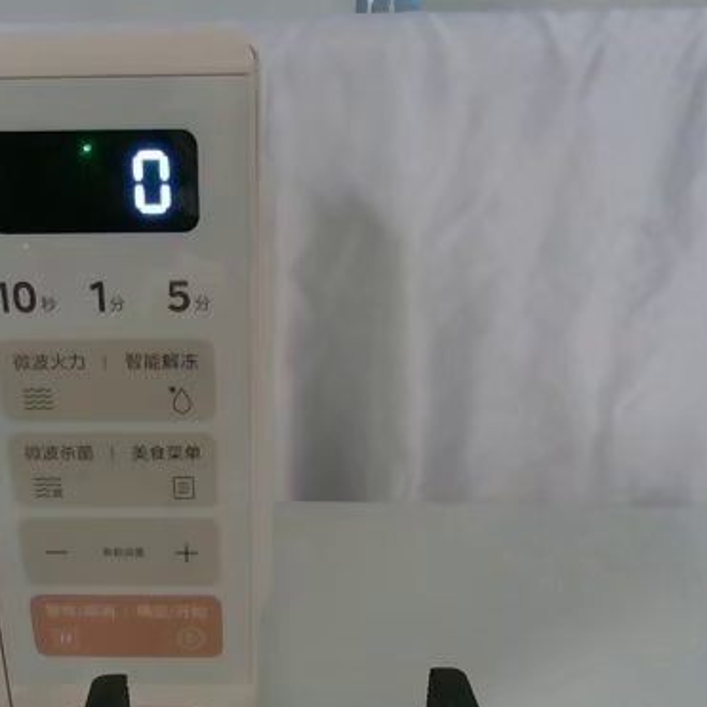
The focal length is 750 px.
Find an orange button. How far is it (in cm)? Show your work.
Pixel: (126, 627)
Opposite edges: (33, 626), (222, 626)
Size in pixels = 222 - 33 = 189 px
Actual size: about 5.8 cm
Depth = focal length * actual size / size in pixels = 750 * 5.8 / 189 = 23.0 cm
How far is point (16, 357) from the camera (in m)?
0.20
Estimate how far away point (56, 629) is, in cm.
23.3
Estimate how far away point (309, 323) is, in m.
0.54
